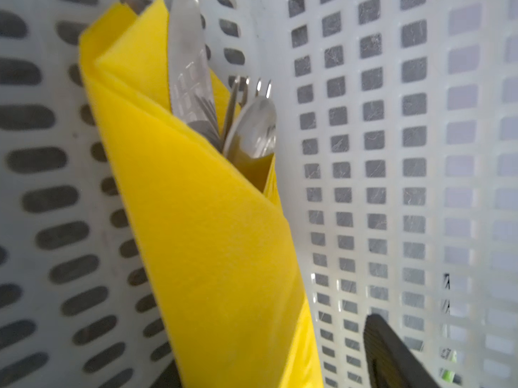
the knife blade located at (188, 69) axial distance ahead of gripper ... 2.7 cm
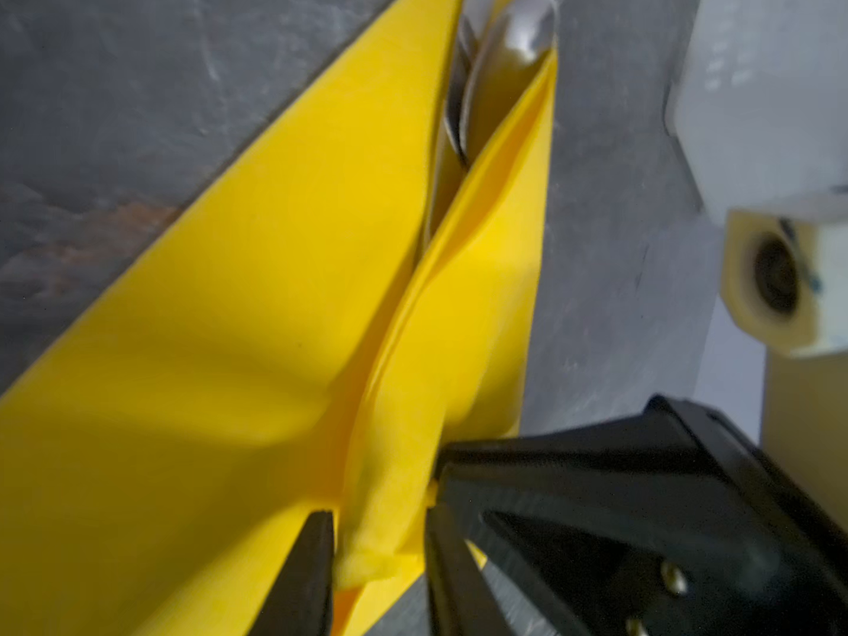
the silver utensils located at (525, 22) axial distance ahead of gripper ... 6.5 cm
